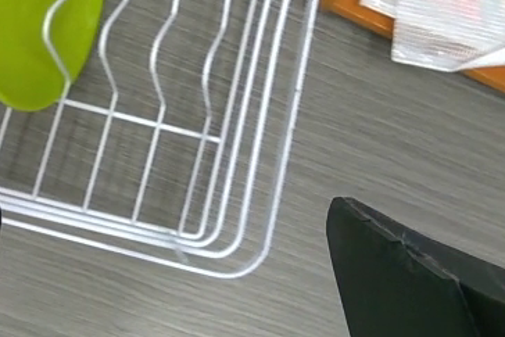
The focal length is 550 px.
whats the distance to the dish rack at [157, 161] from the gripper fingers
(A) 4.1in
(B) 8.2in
B
